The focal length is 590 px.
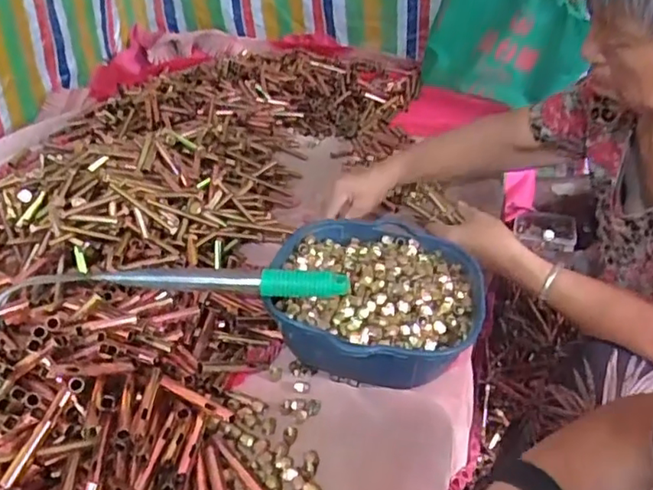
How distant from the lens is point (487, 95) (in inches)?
53.21

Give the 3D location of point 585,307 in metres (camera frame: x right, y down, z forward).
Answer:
(0.291, 0.070, 0.664)

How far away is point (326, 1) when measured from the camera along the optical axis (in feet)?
4.337

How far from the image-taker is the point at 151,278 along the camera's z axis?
58.1 cm

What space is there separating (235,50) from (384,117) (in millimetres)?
411

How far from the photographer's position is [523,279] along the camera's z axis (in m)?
0.700

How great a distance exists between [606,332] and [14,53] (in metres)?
1.147

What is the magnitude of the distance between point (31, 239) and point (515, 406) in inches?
31.52

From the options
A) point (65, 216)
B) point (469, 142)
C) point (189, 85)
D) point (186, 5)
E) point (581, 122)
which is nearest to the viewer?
point (65, 216)

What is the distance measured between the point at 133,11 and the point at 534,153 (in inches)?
39.82

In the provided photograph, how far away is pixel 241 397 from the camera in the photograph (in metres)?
0.585

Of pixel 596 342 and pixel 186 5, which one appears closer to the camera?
pixel 596 342

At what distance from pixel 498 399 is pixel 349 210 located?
0.456m

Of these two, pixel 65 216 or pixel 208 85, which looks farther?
pixel 208 85

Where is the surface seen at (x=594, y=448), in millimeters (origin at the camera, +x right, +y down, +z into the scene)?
(176, 134, 389)

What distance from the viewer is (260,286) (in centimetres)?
58.1

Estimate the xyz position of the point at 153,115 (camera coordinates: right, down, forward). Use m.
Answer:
(-0.326, -0.243, 1.113)

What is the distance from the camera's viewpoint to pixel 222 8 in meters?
1.399

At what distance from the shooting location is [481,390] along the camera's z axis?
105.6cm

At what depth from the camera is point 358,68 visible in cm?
140.8

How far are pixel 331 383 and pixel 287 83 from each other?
82.4cm

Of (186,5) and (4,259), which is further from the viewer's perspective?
(186,5)

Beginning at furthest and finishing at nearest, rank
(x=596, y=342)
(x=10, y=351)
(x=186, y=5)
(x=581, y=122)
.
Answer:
1. (x=186, y=5)
2. (x=581, y=122)
3. (x=596, y=342)
4. (x=10, y=351)
